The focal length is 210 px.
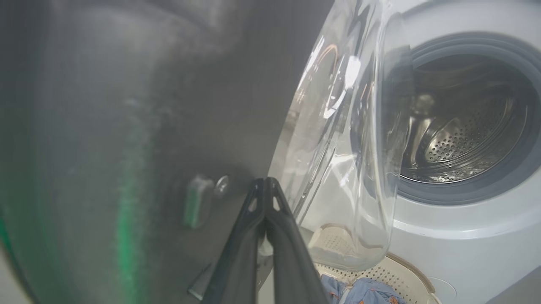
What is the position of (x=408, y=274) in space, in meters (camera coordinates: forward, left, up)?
(0.493, -0.334, -0.307)

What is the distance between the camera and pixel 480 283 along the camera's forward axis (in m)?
0.42

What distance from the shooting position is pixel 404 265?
1.637 ft

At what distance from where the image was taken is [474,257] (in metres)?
0.42

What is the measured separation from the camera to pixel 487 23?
11.71 inches

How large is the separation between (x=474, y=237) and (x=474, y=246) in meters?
0.02

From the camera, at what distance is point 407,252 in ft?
1.61

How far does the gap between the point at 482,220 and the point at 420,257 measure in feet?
0.52

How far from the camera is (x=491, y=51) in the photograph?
0.31 metres

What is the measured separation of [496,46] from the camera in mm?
304

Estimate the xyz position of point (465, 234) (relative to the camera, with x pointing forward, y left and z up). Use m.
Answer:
(0.416, -0.404, -0.181)

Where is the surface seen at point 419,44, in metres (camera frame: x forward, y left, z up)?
(0.352, -0.258, 0.179)

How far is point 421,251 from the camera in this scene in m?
0.47

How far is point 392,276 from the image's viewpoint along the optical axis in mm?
509

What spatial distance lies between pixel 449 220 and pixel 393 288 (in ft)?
0.65

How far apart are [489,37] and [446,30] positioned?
61 millimetres
